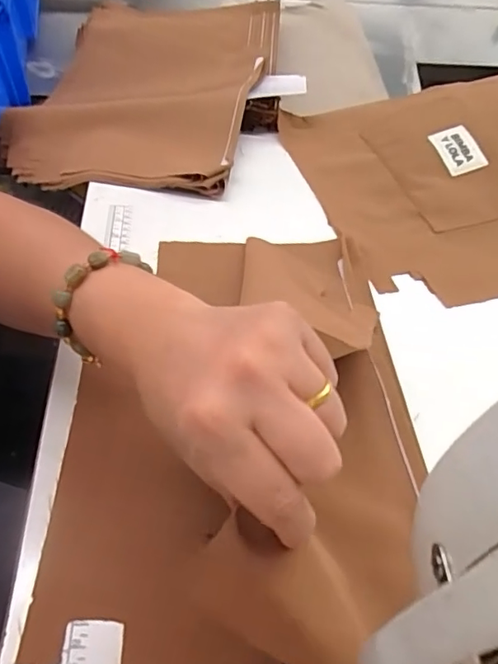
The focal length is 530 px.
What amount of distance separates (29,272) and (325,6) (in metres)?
0.813

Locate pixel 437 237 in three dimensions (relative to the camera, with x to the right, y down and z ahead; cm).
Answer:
(18.1, -9.2, 51.6)

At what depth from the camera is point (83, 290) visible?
0.286 metres

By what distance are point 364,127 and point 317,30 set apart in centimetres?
33.8

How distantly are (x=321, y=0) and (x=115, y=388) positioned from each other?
0.822 meters

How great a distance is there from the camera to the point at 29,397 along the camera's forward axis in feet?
3.141

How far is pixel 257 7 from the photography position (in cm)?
80.5

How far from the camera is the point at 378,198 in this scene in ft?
1.810

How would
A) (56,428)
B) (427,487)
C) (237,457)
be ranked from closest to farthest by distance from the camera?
(427,487) < (237,457) < (56,428)

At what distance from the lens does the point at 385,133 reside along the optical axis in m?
0.602

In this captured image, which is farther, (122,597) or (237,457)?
(122,597)

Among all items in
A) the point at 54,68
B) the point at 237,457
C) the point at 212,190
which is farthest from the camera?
the point at 54,68

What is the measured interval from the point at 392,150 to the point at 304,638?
0.501 meters

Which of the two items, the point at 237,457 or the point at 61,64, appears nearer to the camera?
the point at 237,457

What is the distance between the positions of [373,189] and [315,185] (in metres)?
0.062

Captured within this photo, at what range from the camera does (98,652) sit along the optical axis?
26.5cm

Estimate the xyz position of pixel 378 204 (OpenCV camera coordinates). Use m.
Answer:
(0.132, -0.132, 0.544)

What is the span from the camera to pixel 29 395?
0.957 m

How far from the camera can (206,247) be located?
488mm

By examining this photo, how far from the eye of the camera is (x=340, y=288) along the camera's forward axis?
46.0cm

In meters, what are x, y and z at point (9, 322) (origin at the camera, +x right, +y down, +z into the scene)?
(-0.162, -0.007, 0.346)

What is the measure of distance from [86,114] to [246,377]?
0.518m
